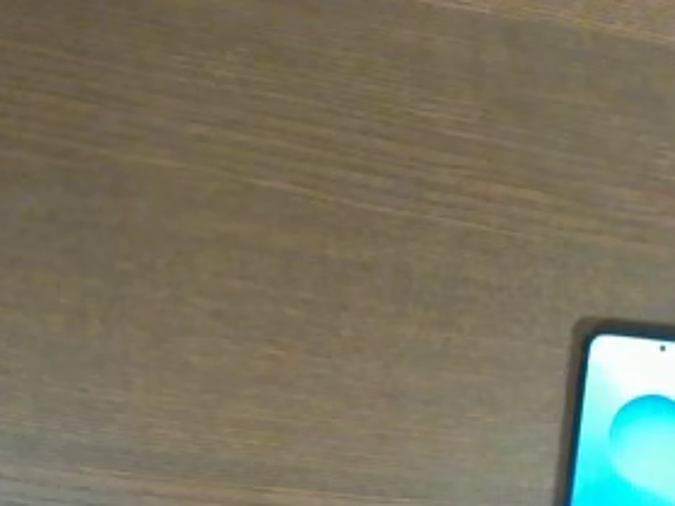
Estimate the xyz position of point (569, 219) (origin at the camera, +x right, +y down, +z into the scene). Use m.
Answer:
(0.115, -0.017, 0.380)

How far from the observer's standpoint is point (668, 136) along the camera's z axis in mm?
382

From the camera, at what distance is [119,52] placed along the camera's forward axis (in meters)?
0.389

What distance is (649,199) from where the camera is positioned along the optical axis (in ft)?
1.247

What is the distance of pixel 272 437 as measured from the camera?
0.376 m

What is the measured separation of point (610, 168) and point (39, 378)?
29.3 centimetres

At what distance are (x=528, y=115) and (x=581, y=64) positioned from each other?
0.122ft

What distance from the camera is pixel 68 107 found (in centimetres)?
38.8

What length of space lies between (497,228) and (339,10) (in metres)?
0.129

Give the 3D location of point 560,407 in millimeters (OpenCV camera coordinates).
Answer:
(110, 76, 374)

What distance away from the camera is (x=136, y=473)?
376mm

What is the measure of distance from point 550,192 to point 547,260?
3.3 cm

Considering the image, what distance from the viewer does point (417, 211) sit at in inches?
15.03

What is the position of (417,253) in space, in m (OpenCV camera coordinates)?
(0.039, 0.000, 0.380)

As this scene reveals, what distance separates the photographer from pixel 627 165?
1.251 feet

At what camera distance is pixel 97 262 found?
383 mm

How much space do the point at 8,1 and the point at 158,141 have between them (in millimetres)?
95

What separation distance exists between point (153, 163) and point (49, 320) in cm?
8.9
